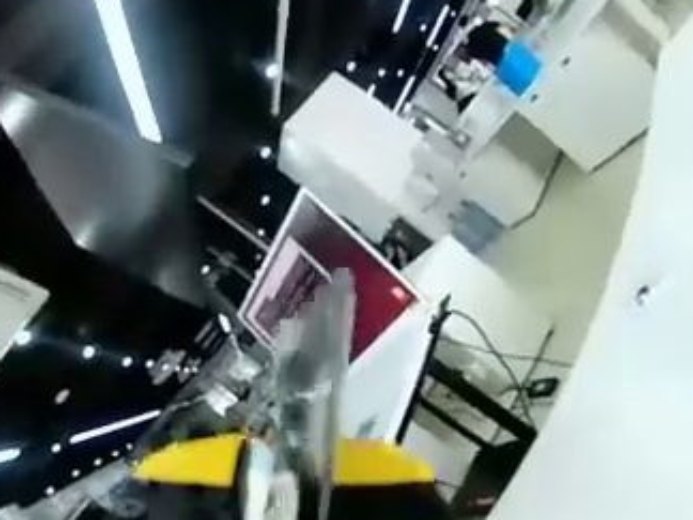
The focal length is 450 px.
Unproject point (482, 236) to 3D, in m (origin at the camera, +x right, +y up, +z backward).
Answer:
(1.342, 0.219, -4.275)

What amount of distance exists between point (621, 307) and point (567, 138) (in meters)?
2.57

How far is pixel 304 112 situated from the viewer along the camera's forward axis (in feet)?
15.48

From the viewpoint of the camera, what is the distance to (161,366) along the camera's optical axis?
18.043 ft

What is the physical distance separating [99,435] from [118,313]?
212.7 centimetres

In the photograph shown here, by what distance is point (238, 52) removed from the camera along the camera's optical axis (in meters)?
3.34

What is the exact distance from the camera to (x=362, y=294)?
65.1cm

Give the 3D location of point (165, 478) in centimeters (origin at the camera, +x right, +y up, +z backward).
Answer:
(-3.7, -4.7, -8.1)

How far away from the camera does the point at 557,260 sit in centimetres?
260.2

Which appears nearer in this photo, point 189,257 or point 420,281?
point 189,257

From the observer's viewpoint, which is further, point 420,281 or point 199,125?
point 199,125

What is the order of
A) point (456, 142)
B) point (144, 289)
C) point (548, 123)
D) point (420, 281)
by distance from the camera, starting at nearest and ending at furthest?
1. point (420, 281)
2. point (548, 123)
3. point (456, 142)
4. point (144, 289)

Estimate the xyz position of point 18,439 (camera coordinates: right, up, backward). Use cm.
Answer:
(-355.3, -210.6, -371.3)

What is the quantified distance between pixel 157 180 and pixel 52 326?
3.70 meters

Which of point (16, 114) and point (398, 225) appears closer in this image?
point (16, 114)

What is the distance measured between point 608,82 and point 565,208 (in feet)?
3.34

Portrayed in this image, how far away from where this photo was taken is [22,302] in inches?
90.88

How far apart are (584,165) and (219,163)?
3358 millimetres

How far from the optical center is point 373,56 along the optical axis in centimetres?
535.7

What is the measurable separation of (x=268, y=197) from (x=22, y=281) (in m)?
3.67

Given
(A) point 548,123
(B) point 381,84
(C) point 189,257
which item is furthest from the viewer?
(B) point 381,84

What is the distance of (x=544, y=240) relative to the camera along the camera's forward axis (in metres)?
3.02

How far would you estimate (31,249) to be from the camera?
8.347 feet
